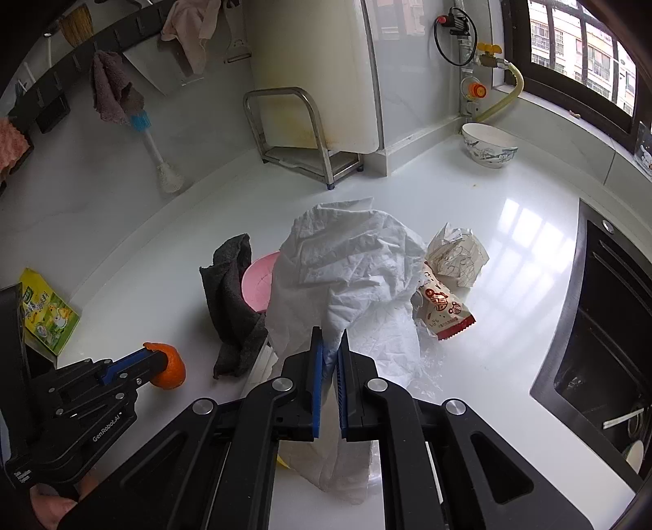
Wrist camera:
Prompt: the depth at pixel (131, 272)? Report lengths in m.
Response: 0.368 m

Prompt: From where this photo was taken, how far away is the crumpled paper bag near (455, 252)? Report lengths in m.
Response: 0.223 m

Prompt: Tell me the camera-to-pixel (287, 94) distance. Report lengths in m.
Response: 0.281 m

